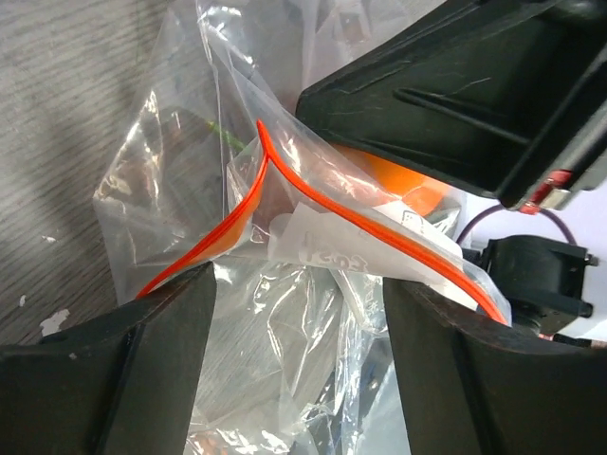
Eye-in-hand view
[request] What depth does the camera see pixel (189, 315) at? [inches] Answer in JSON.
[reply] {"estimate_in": 4.6}
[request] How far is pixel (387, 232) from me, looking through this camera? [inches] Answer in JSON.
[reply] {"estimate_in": 4.4}
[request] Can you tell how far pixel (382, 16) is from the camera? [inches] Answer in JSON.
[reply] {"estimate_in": 10.2}
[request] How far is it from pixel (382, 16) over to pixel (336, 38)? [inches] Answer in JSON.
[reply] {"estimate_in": 2.7}
